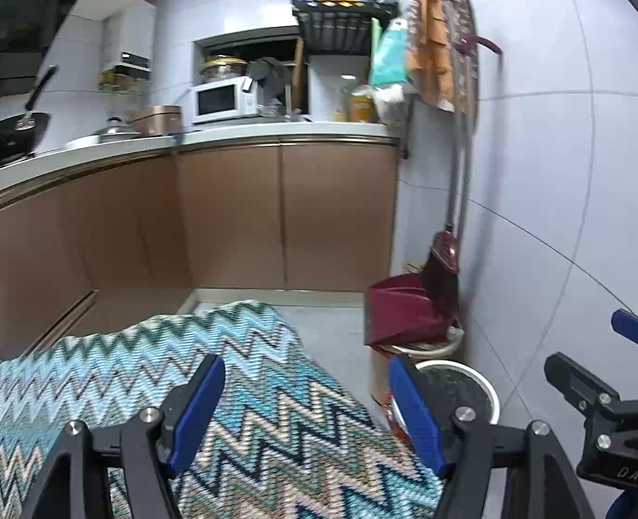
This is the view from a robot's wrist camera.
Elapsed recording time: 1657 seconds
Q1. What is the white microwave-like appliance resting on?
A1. The kitchen counter

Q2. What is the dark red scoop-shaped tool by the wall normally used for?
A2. Collecting swept-up dirt

Q3. What's the spatial distance between the zigzag-patterned cloth at x=242, y=410 and the point at x=328, y=268 (cm)? No need to be exact. Just the number.
A3. 97

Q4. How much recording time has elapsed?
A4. 1657 seconds

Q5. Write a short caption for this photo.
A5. Robot grippers in a kitchen with brown cabinets

